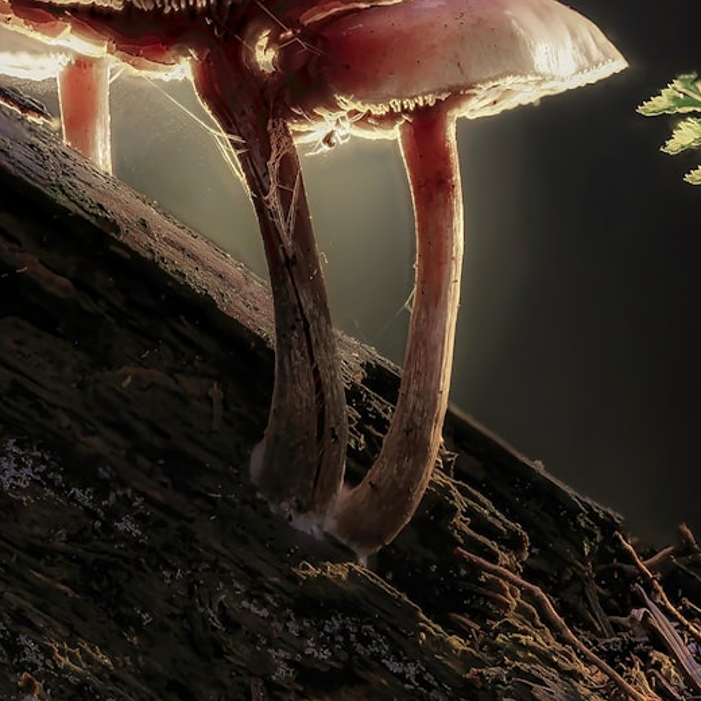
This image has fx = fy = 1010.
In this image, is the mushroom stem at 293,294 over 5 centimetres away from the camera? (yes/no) Yes.
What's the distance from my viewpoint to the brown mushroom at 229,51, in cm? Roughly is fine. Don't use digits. Twelve centimetres.
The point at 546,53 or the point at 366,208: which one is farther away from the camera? The point at 366,208.
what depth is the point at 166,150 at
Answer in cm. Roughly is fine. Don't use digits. Seventeen centimetres.
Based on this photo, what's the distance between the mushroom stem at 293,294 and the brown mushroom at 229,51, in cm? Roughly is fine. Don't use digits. Three centimetres.
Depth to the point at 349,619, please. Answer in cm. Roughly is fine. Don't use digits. Twelve centimetres.
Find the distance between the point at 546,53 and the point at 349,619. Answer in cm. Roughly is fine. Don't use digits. Seven centimetres.
